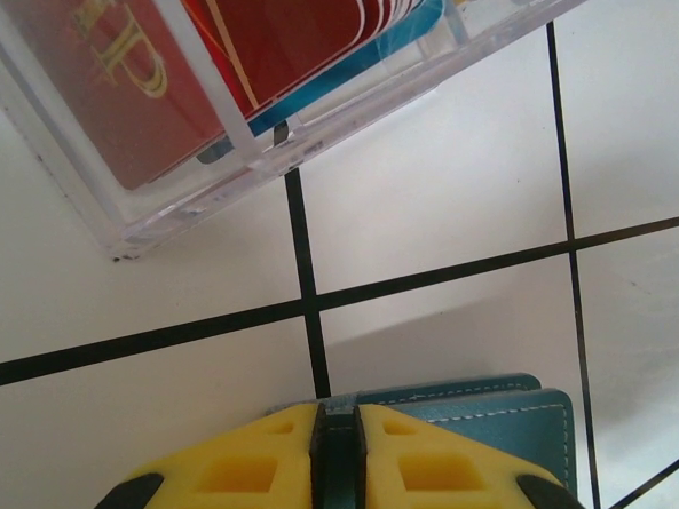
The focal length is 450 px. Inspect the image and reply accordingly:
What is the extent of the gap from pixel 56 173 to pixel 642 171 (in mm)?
196

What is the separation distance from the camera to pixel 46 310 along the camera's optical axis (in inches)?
3.22

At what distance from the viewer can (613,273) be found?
16.7cm

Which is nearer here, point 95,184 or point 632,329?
point 95,184

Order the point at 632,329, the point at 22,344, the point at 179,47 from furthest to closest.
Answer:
the point at 632,329 → the point at 22,344 → the point at 179,47

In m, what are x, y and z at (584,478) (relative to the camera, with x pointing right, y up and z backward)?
(0.086, -0.079, -0.158)

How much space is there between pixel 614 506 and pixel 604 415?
0.04 metres

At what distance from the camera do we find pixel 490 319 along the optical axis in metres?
0.14

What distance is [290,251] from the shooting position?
0.346ft

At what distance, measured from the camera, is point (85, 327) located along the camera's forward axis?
0.278ft

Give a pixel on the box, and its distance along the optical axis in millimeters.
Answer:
(346, 112), 112 millimeters

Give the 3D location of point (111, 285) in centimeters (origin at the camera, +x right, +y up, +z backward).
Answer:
(-4.4, -0.6, -8.7)

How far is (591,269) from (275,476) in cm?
14.1

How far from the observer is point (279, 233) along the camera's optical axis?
0.10m

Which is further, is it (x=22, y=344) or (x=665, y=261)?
(x=665, y=261)

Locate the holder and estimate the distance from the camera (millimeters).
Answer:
[472, 402], 103 millimeters

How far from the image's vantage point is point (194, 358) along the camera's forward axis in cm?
9.5

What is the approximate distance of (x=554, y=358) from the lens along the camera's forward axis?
0.495 feet

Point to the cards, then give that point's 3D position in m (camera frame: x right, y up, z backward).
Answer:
(118, 77), at (-0.033, 0.026, -0.066)

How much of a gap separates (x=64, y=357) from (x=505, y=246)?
11.9 cm
